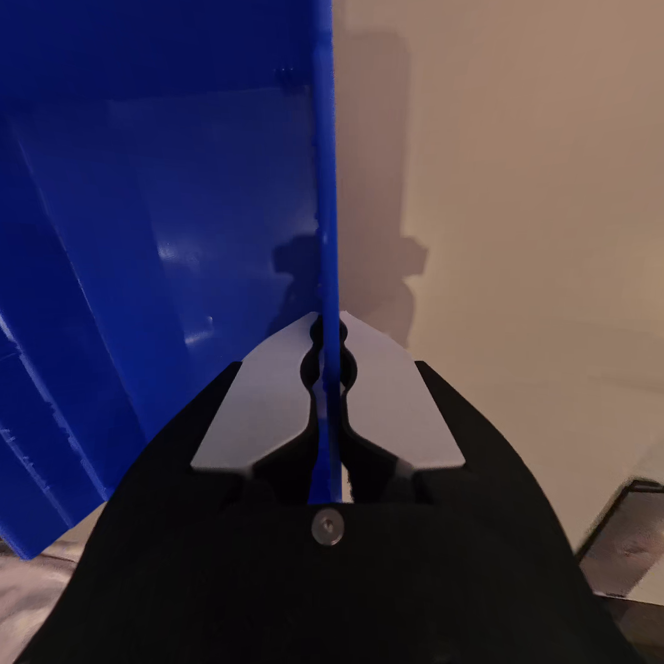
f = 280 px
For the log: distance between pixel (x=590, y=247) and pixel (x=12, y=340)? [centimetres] Measured point to point, pixel (x=590, y=247) and pixel (x=12, y=340) are 34.7 centimetres apart.
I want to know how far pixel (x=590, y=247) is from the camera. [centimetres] The depth of pixel (x=590, y=247) is 16.3 centimetres.
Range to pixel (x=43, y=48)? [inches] Pixel (x=43, y=48) appears at a camera distance of 4.4 inches.
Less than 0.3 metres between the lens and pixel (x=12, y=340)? yes
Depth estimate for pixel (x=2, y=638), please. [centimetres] Pixel (x=2, y=638) sits 35.8 centimetres from the camera.
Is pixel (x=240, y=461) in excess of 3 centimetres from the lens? yes
